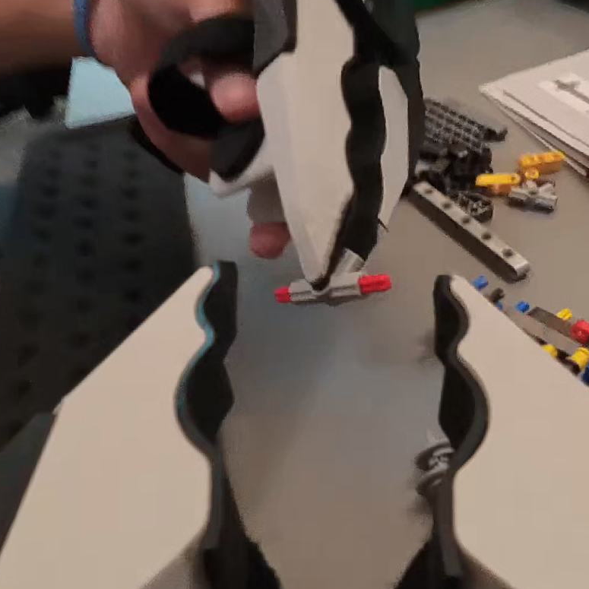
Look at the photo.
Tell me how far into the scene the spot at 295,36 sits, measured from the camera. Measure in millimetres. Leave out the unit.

181

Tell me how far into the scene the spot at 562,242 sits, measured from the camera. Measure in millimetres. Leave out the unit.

292

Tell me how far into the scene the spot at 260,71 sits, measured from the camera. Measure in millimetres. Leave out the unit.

186

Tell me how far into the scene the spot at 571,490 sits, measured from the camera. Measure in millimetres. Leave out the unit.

75

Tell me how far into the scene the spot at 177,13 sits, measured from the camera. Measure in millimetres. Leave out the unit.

246

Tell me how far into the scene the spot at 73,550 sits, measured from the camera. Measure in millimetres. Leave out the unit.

72

